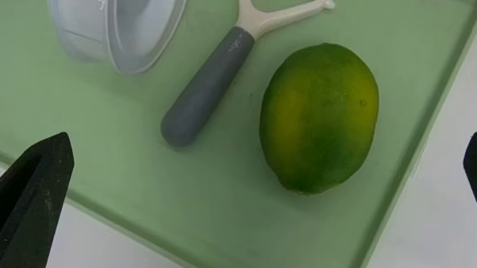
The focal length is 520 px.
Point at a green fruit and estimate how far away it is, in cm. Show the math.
Pixel: (318, 106)
Edge pixels: (309, 193), (328, 44)
Size in the image = √((328 - 309)² + (193 - 44)²) = 150 px
Real size ≈ 8.1 cm
Distance from the camera = focal length · real size / size in the image = 520 · 8.1 / 150 = 28.1 cm
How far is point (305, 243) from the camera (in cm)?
31.5
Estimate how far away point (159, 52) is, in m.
0.345
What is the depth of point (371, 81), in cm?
27.5
